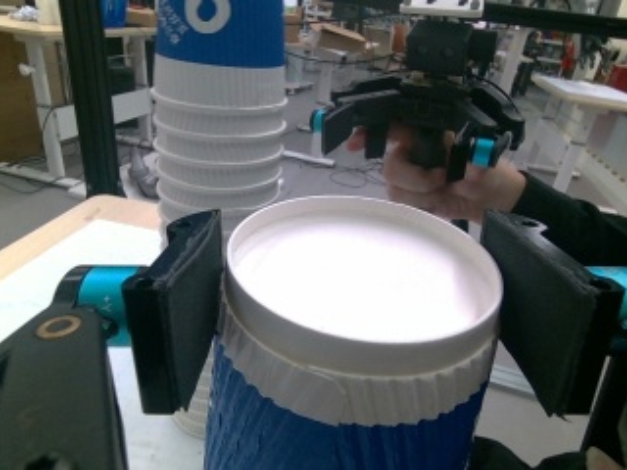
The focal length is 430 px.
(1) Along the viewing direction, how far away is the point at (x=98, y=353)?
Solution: 2.4 in
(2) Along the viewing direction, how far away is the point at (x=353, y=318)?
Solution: 3.1 in
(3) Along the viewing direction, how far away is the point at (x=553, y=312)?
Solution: 3.1 in
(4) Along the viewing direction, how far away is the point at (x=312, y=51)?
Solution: 96.2 in
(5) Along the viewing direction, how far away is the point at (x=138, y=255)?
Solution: 22.4 in
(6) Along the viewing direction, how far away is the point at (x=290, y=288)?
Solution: 3.4 in
